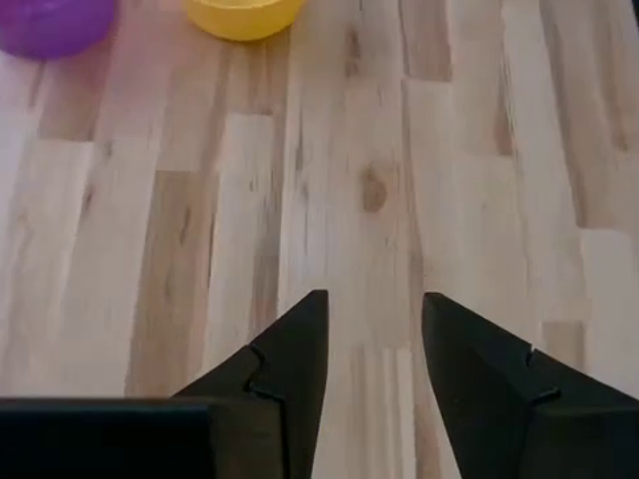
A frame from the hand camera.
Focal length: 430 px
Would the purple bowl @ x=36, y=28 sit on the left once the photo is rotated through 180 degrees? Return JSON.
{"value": "no"}
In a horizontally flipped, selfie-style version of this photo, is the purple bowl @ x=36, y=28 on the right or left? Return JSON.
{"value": "right"}
